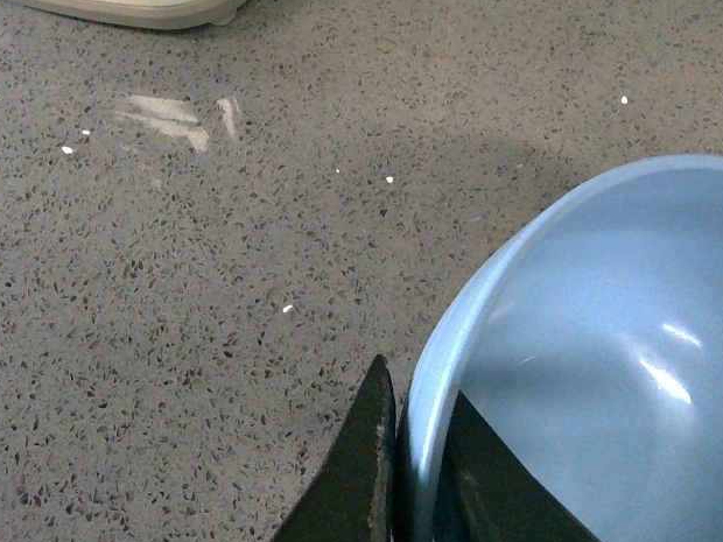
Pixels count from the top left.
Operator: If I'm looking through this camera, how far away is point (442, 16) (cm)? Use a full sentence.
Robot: From where the picture was taken, point (442, 16) is about 21.0 centimetres away.
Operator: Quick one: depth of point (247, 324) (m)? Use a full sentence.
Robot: Seen from the camera, point (247, 324) lies at a depth of 0.159 metres.
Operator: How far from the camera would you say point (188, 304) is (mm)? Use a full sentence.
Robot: Point (188, 304) is at a depth of 160 millimetres.
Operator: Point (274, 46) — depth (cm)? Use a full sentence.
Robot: The camera is separated from point (274, 46) by 20.2 centimetres.
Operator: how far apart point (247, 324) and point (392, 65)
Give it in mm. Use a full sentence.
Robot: Going straight from point (247, 324) to point (392, 65) covers 125 millimetres.
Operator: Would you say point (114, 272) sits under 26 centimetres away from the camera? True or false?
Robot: True
